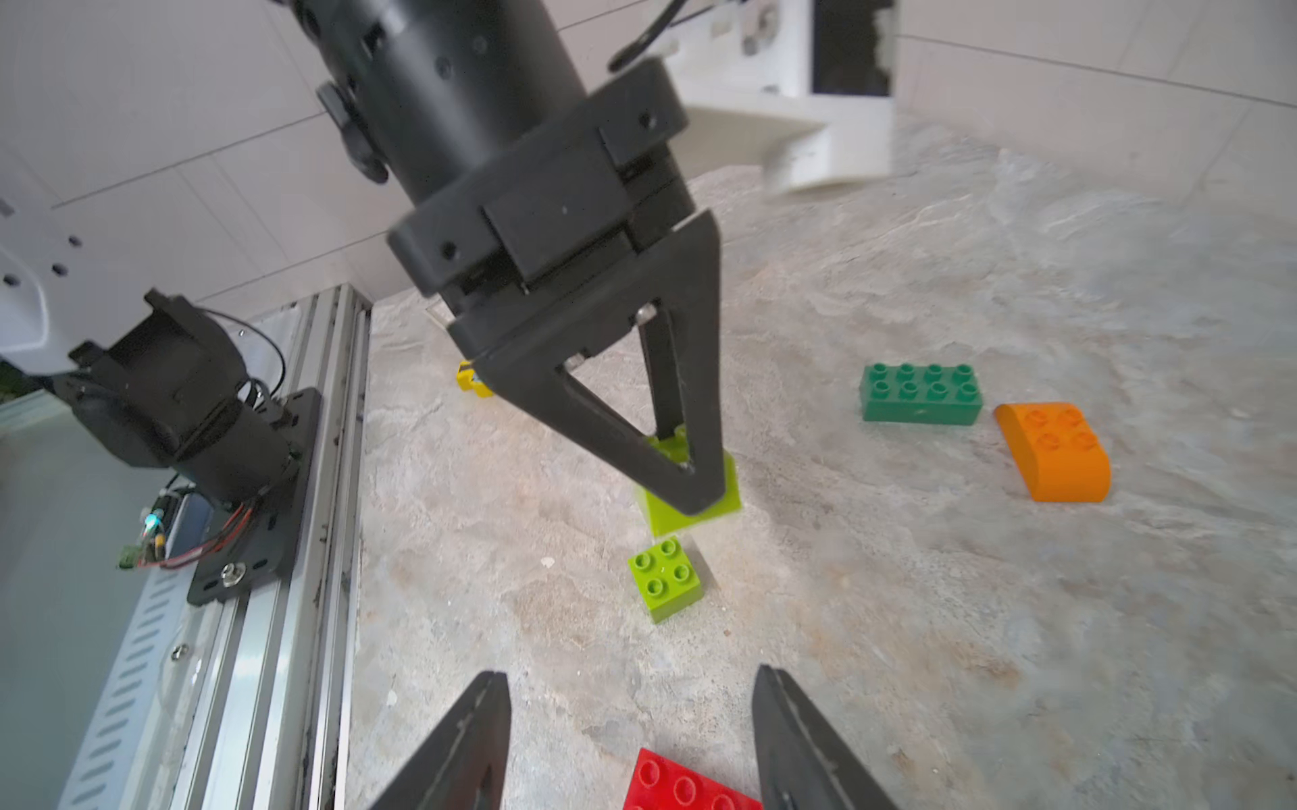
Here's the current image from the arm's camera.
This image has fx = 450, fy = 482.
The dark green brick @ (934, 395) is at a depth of 0.288 metres.
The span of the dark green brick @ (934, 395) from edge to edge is 0.037 metres.
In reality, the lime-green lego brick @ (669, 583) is 0.032 metres wide.
